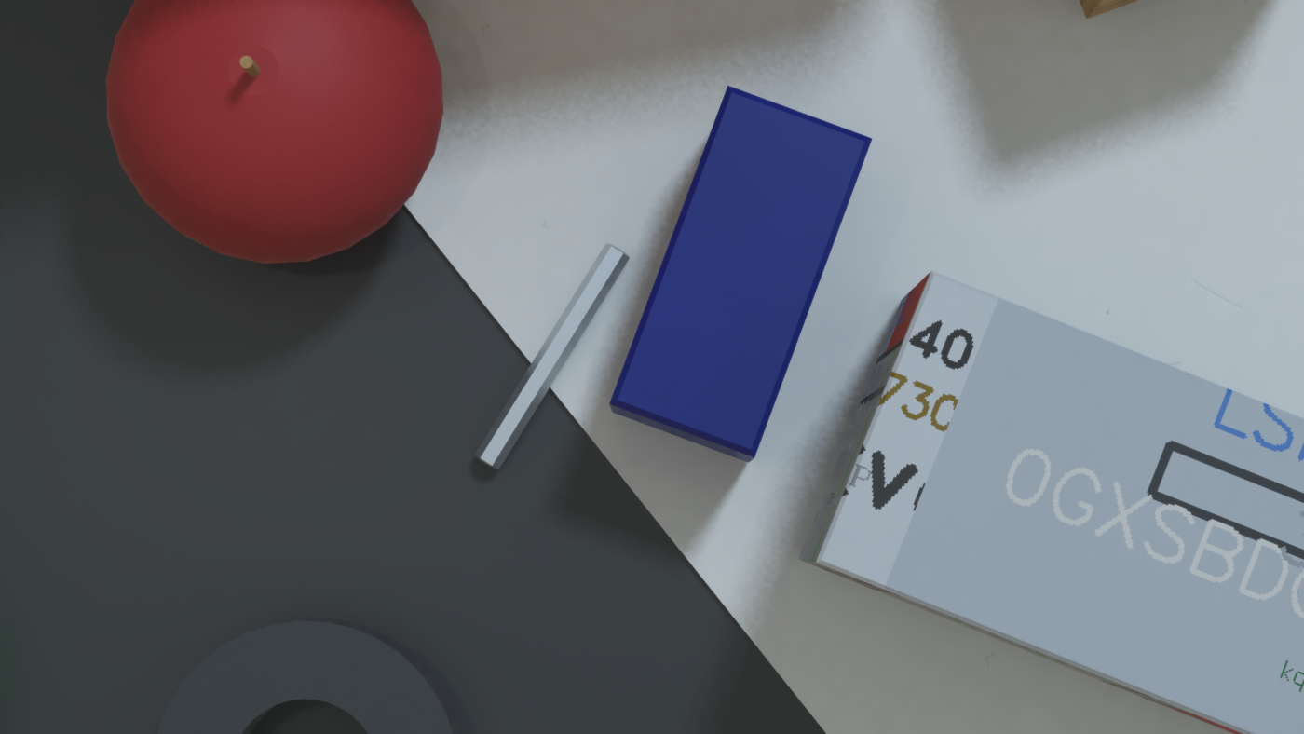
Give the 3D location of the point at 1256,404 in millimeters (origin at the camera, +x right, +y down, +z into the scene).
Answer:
(118, 7, 546)

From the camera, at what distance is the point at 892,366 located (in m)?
0.550

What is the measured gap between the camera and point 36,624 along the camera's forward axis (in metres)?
0.616

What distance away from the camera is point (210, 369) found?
24.37 inches

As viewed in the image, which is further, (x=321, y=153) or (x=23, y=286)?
(x=23, y=286)

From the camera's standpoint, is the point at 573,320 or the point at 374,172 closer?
the point at 374,172

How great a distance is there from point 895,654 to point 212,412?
159 mm

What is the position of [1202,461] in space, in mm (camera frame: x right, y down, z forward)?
(107, 18, 546)

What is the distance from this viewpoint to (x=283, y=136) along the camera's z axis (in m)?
0.557

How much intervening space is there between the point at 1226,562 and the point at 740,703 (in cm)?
12.1

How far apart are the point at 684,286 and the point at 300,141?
0.275 feet

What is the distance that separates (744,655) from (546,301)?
89 millimetres

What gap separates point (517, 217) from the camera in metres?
0.619

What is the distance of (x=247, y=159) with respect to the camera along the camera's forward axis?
1.833ft

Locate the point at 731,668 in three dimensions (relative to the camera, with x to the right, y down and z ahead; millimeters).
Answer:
(17, 66, 615)

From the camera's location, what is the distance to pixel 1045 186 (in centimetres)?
62.0

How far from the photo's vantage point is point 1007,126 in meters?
0.620

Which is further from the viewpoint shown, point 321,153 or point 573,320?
point 573,320

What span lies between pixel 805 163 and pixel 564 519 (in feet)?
0.324

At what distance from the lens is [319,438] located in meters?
0.618

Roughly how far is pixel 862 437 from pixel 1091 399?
0.149ft
